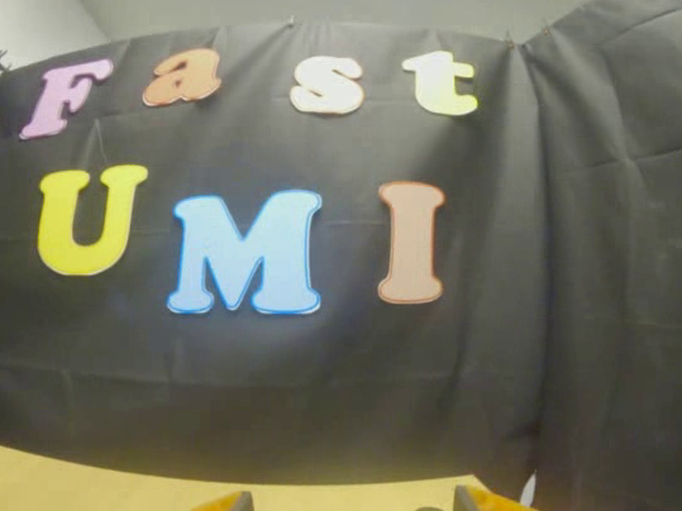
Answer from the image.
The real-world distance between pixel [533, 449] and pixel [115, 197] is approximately 114.5 cm.
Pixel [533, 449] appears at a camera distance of 80.2 cm.
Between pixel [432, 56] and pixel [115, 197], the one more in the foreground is pixel [115, 197].
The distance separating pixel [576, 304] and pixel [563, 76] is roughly 63.0 cm.
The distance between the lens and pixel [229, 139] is 85.8 cm.
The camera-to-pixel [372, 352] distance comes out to 80.4 cm.
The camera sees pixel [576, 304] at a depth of 77.5 cm.
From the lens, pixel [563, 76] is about 83.9 cm away.
